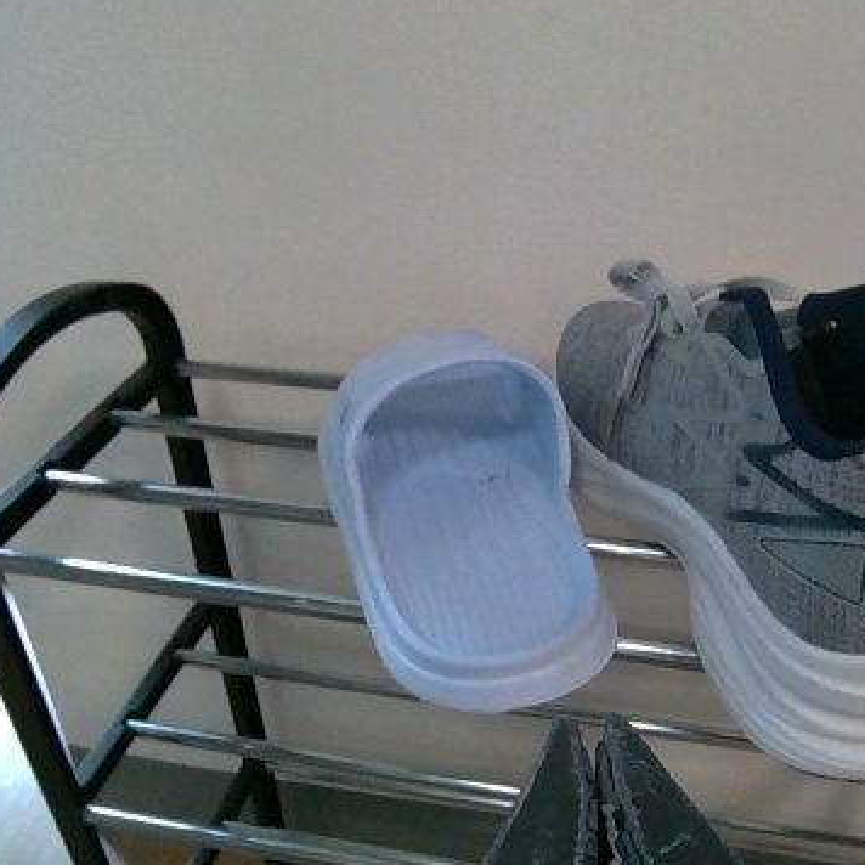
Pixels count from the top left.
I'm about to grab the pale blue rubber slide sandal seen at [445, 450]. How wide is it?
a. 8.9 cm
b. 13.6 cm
a
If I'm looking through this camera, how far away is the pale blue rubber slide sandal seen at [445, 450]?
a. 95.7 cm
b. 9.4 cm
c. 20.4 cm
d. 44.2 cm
d
